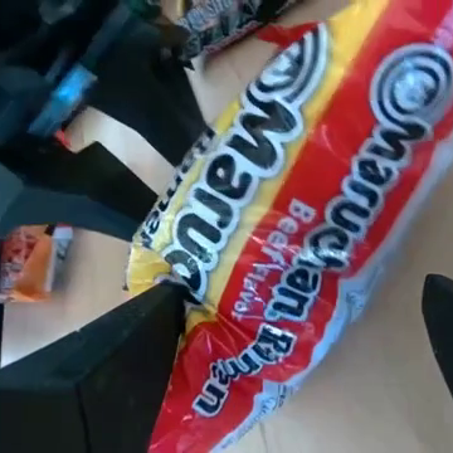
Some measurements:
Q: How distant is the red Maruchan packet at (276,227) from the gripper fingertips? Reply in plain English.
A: Straight-line range from the fingertips to the red Maruchan packet at (276,227): 3 cm.
